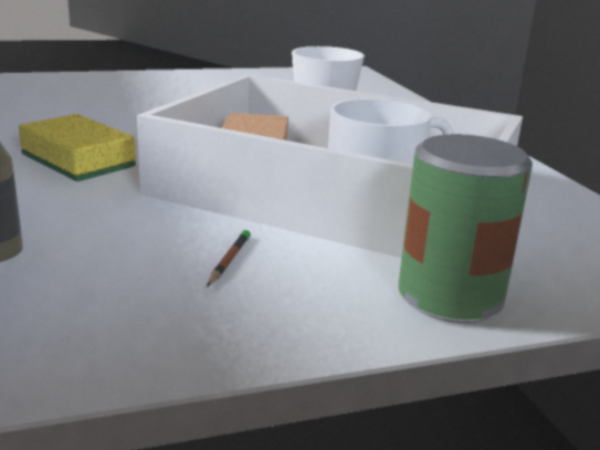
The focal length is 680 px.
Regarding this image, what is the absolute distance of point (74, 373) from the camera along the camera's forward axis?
38.8 cm

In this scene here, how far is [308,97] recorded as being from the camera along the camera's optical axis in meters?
0.732

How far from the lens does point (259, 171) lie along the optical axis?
22.21 inches

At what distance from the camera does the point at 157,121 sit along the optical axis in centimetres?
58.8

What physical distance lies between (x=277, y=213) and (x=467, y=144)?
182 millimetres

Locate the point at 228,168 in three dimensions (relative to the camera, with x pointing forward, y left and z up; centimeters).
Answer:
(57.6, 6.1, 4.8)

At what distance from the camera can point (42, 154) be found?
0.676 m

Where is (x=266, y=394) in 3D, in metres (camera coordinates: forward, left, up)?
(0.387, 0.019, -0.095)

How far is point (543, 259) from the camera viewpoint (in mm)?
549

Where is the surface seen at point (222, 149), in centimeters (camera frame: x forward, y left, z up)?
(57.1, 6.5, 6.3)

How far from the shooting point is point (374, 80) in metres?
1.104

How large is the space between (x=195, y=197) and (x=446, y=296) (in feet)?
0.833

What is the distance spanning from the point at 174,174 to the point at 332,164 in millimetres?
152

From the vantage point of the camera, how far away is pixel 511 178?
0.414m

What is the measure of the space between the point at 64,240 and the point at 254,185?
0.518 feet

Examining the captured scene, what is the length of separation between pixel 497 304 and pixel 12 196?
1.148 feet

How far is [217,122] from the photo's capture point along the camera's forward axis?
0.710 metres
